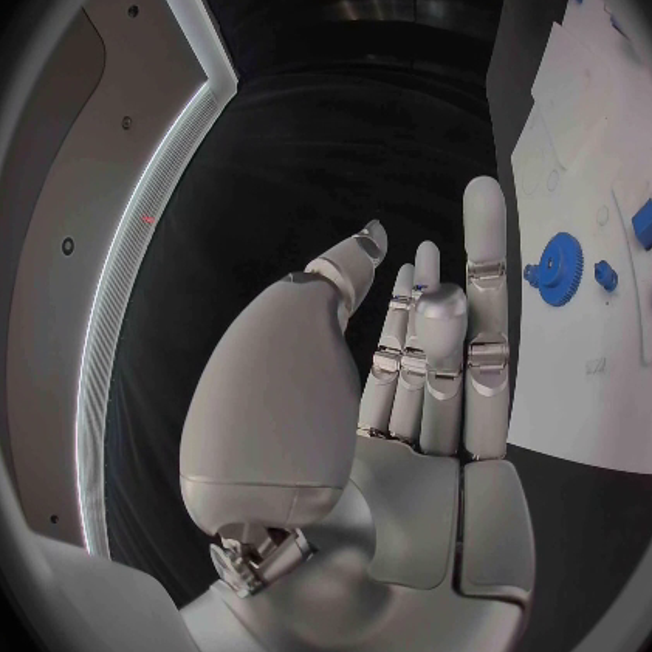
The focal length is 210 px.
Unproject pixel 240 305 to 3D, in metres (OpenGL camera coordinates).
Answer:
(-0.275, 0.050, -0.656)

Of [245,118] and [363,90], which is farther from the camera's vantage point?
[245,118]

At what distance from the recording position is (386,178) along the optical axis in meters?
0.574

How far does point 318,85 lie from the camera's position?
78.8 centimetres

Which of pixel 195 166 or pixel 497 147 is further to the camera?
pixel 195 166

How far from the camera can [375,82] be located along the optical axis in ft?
2.210

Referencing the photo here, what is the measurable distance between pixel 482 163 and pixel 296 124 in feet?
2.475

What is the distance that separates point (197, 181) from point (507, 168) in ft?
4.365

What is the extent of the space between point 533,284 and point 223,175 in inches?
45.13

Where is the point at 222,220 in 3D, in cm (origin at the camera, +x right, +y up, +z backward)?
(-43.4, 34.0, -77.9)

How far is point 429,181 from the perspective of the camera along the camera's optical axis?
0.525 meters

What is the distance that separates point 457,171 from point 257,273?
68.6cm

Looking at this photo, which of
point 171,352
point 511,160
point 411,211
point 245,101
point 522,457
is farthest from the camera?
point 245,101

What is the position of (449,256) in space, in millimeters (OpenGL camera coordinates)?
(326, 147, -487)

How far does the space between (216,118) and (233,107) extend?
0.194m

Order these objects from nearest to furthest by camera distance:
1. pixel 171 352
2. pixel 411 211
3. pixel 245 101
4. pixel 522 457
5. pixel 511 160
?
pixel 522 457
pixel 511 160
pixel 411 211
pixel 171 352
pixel 245 101

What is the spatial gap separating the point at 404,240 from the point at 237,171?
790 mm

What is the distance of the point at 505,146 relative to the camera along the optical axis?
0.257 meters

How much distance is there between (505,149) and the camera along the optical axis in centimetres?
25.6

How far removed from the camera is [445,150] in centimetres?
52.3

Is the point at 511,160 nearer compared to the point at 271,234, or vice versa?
the point at 511,160

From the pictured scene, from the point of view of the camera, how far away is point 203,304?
717 millimetres

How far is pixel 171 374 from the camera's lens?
2.354 ft
